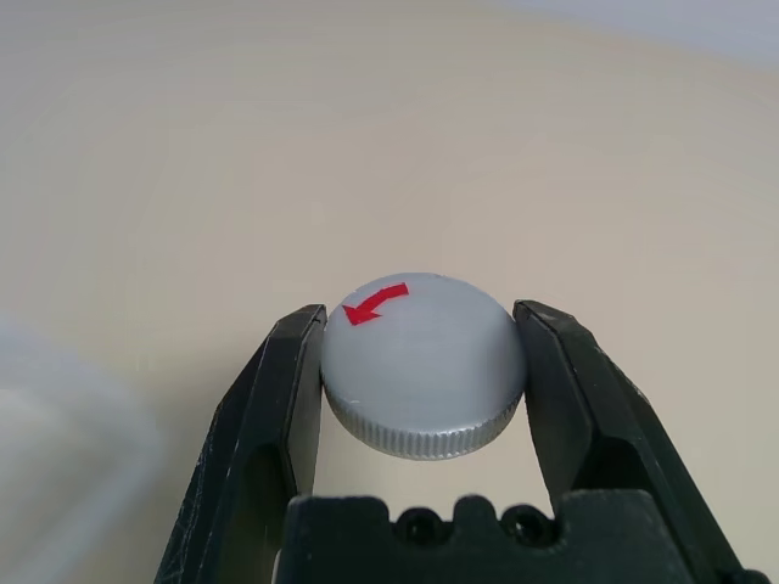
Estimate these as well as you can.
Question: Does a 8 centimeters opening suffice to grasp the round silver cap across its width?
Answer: yes

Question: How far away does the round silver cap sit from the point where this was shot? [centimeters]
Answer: roughly 10.9 centimeters

